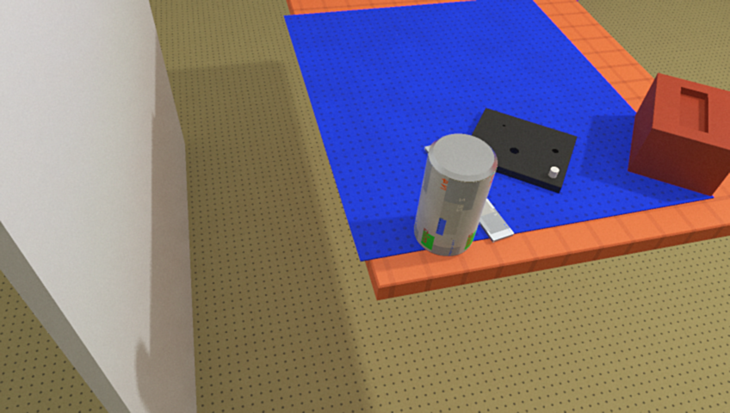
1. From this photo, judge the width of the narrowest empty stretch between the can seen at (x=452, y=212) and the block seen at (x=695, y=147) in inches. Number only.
9.4
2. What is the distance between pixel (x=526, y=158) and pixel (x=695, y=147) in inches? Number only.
7.4
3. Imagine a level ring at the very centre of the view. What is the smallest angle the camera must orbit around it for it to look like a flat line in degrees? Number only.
48
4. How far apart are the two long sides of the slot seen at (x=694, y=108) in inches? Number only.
1.3
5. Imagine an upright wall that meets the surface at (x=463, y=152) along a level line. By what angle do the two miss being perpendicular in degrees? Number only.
0
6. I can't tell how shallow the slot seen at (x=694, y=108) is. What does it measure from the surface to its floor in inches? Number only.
0.4
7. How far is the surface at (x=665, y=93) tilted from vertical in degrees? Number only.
90
